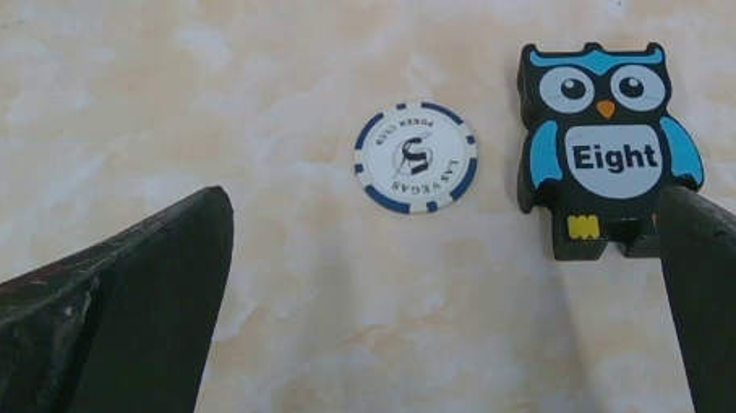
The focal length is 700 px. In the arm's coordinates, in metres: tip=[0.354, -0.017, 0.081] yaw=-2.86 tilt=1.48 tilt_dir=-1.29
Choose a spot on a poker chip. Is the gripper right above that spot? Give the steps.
Poker chip: at (415, 143)
Spot straight below the gripper: (447, 311)
Offset right in the image ≈ -0.012 m
Offset up in the image ≈ 0.055 m
Image right, in the arm's axes = (cos(yaw), sin(yaw)) = (cos(-2.86), sin(-2.86)) = (-0.961, -0.278)
Image up, in the arm's axes = (-sin(yaw), cos(yaw)) = (0.278, -0.961)
Move = offset right · image right + offset up · image up = -0.012 · (-0.961, -0.278) + 0.055 · (0.278, -0.961) = (0.027, -0.050) m
Target = tip + move = (0.354, -0.017) + (0.027, -0.050) = (0.381, -0.067) m
Distance to move = √(0.027² + (-0.050)²) = 0.057 m
Lined up (within 0.02 m)? 0.057 ≥ 0.02, so no
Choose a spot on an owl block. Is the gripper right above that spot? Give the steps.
Owl block: at (610, 148)
Spot straight below the gripper: (447, 311)
Offset right in the image ≈ 0.048 m
Offset up in the image ≈ 0.044 m
Image right, in the arm's axes = (cos(yaw), sin(yaw)) = (cos(-2.86), sin(-2.86)) = (-0.961, -0.278)
Image up, in the arm's axes = (-sin(yaw), cos(yaw)) = (0.278, -0.961)
Move = offset right · image right + offset up · image up = 0.048 · (-0.961, -0.278) + 0.044 · (0.278, -0.961) = (-0.034, -0.056) m
Target = tip + move = (0.354, -0.017) + (-0.034, -0.056) = (0.320, -0.073) m
Distance to move = √((-0.034)² + (-0.056)²) = 0.066 m
Lined up (within 0.02 m)? 0.066 ≥ 0.02, so no
